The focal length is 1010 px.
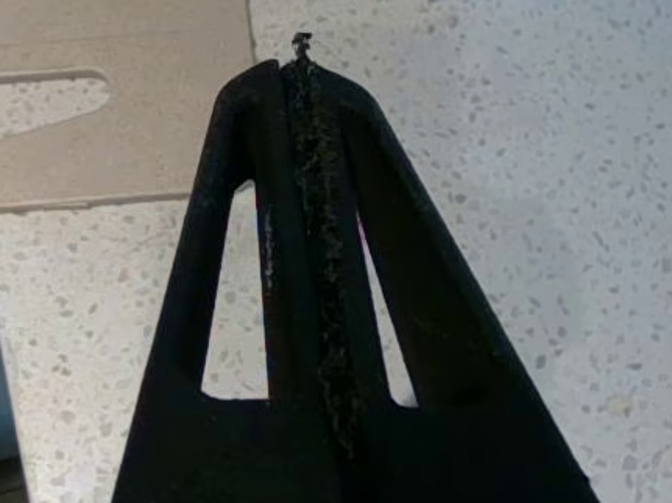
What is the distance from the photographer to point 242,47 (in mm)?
333

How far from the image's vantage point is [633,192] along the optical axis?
1.105ft

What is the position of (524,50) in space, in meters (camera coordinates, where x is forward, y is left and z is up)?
(0.348, -0.063, 0.069)

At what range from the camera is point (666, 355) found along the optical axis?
320 mm

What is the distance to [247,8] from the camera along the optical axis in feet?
1.116

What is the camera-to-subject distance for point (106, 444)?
0.952ft

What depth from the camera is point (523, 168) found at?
33.4cm

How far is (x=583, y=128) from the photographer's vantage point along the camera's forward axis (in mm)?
342

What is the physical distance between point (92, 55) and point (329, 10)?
8.3 cm

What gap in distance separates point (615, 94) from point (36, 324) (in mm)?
203

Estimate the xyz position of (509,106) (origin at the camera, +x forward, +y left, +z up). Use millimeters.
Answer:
(341, -56, 48)

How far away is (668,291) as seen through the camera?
1.072 feet

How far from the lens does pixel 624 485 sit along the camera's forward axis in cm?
30.5

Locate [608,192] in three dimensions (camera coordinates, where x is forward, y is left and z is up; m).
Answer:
(0.336, -0.085, 0.020)
